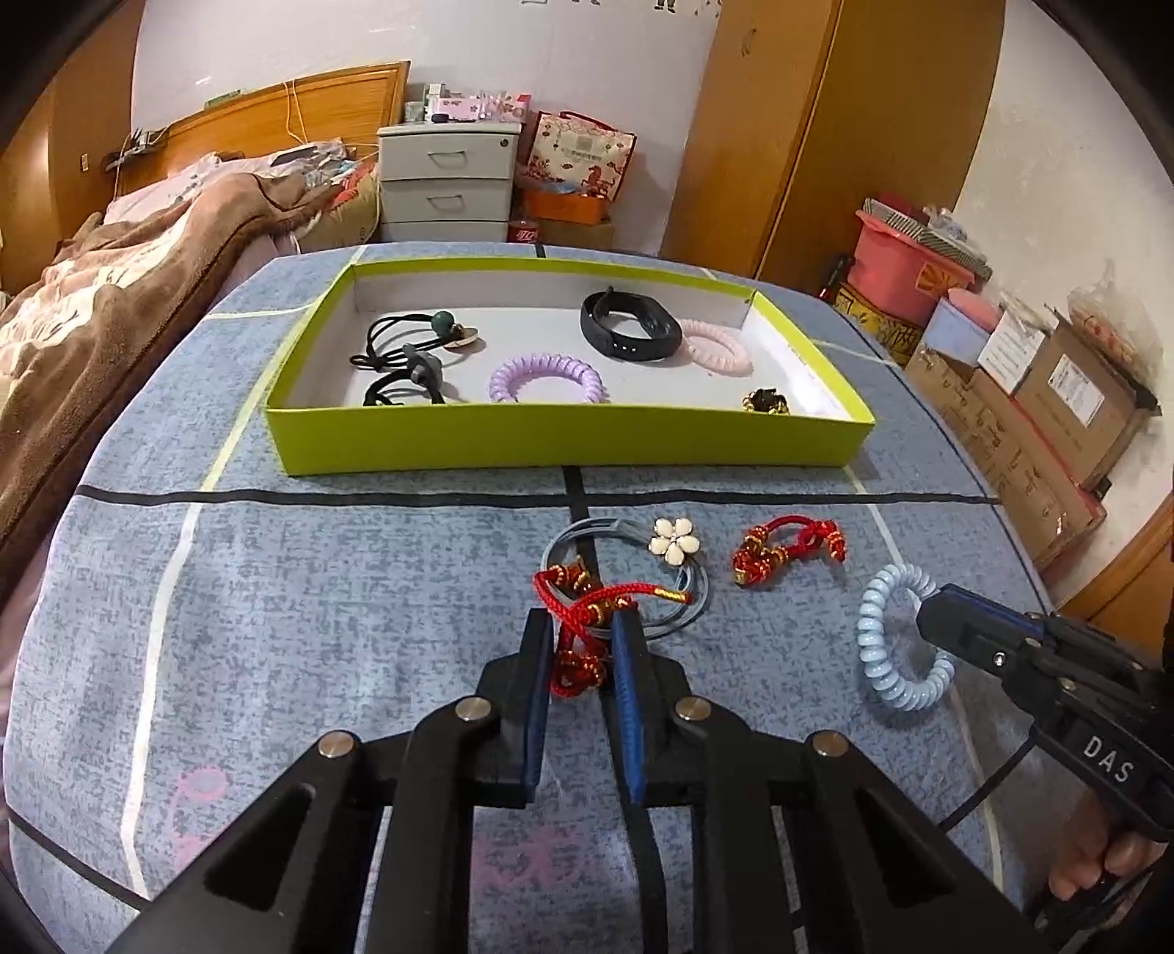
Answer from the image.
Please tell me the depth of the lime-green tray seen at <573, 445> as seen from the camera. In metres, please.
0.169 m
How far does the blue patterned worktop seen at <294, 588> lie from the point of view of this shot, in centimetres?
12.5 cm
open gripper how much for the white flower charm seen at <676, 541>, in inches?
0.6 in
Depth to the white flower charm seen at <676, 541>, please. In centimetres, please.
14.6 cm
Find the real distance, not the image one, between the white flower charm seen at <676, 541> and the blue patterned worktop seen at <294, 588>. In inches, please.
5.0 in
